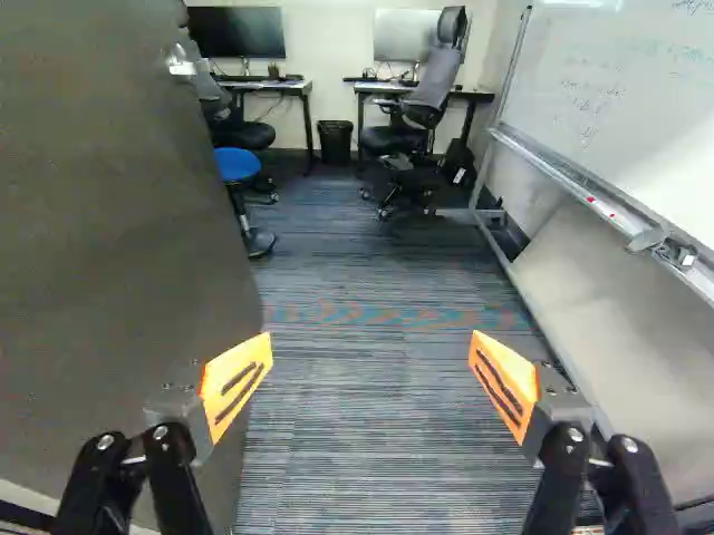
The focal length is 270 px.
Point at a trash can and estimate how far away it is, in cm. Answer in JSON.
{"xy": [336, 133], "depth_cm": 277.8}
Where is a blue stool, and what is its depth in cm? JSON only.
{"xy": [239, 166], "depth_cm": 132.8}
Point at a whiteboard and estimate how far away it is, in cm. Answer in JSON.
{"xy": [614, 84], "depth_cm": 85.5}
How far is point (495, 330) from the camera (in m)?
1.303
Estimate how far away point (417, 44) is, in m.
2.352
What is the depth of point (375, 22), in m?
2.258
